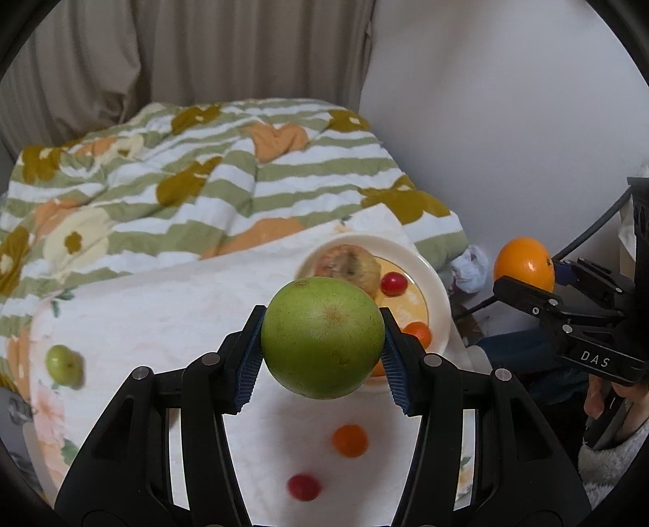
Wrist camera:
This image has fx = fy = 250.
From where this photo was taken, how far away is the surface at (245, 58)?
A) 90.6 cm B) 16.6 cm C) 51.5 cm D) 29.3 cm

A

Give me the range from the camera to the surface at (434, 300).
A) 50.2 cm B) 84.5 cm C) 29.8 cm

C

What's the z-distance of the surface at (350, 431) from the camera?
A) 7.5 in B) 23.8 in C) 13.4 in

A

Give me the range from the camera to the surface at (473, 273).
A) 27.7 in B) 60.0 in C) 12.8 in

A

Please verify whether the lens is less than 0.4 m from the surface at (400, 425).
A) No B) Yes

B

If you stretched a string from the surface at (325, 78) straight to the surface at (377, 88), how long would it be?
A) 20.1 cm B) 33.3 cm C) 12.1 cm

B

